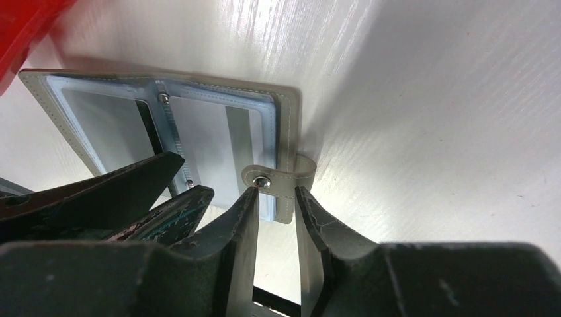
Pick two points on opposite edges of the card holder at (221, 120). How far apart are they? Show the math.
True size ≈ 16.1 cm
Edges: (52, 120), (307, 158)
Apparent size = √((307 - 52)² + (158 - 120)²) = 258 px
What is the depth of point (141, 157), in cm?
18.4
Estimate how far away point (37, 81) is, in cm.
15.9
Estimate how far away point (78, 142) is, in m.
0.188
